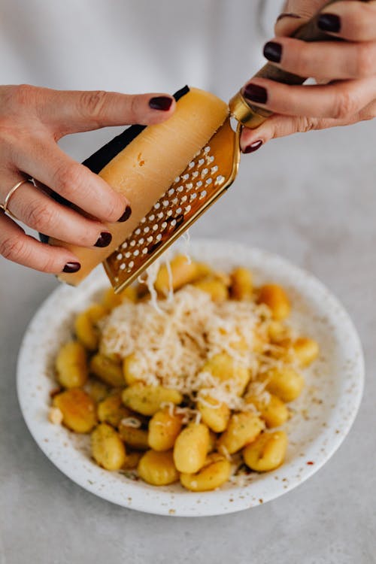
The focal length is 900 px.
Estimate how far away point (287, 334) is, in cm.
61.6
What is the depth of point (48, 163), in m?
0.48
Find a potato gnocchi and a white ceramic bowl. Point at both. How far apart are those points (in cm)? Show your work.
Potato gnocchi: at (184, 377), depth ≈ 57.9 cm
White ceramic bowl: at (303, 427), depth ≈ 56.7 cm
Gap across the image ≈ 8.1 cm
Depth gap = 57.9 - 56.7 = 1.2 cm
Straight-line distance = √(gap across the image² + depth gap²) = √(8.1² + 1.2²) = 8.2 cm
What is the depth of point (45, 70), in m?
0.76
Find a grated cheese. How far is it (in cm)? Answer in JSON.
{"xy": [184, 341], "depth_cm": 60.1}
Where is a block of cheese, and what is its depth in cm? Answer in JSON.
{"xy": [152, 168], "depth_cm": 49.7}
